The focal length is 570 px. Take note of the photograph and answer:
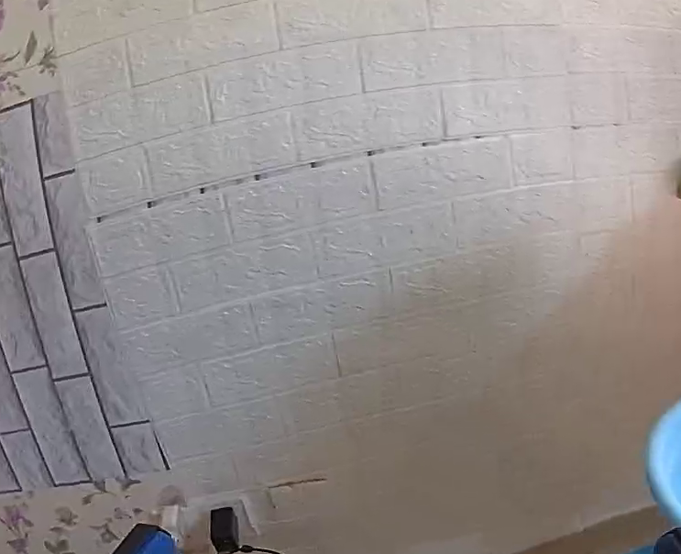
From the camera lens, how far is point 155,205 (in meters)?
0.72

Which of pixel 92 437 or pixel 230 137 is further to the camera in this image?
pixel 92 437

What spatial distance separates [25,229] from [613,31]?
885 mm

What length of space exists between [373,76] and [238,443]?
564 mm

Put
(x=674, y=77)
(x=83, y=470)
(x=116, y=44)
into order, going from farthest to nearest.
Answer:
(x=83, y=470) → (x=674, y=77) → (x=116, y=44)

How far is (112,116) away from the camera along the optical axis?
26.95 inches

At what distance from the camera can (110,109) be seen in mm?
681

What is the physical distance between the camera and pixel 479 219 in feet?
2.54

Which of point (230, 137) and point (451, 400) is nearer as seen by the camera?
point (230, 137)

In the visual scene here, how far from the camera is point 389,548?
0.91m

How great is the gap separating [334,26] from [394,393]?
21.02 inches

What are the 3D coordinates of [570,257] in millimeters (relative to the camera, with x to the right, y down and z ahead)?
(345, -37, 802)

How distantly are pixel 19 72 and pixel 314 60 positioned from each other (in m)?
0.41

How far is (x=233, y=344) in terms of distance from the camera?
786mm

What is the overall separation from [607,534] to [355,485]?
0.57 metres

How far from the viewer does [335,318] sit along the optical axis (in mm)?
791

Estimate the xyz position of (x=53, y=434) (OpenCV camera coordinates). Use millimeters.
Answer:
(-467, 230, 792)

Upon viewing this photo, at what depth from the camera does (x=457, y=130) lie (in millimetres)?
738

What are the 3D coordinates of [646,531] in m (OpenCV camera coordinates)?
(0.662, 0.540, 0.998)

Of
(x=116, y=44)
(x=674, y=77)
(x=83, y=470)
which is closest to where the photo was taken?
(x=116, y=44)

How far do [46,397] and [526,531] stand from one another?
0.88 meters

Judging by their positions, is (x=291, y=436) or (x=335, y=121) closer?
(x=335, y=121)

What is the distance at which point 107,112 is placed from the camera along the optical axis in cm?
68.1
